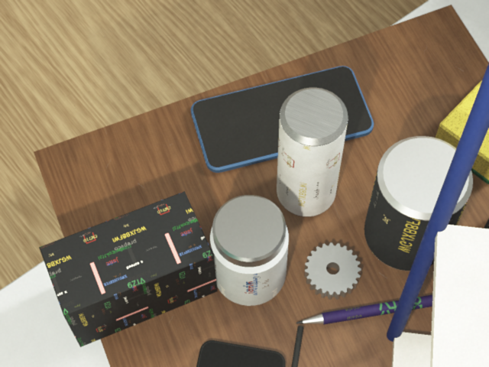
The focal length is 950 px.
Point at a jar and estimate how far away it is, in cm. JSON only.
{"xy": [250, 249], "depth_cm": 72.0}
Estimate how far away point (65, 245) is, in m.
0.74
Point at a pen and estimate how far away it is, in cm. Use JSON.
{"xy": [364, 311], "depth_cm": 78.7}
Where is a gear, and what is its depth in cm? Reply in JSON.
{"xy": [328, 280], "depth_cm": 79.8}
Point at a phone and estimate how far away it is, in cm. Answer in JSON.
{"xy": [255, 118], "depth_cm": 87.7}
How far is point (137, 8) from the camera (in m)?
1.97
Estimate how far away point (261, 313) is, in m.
0.80
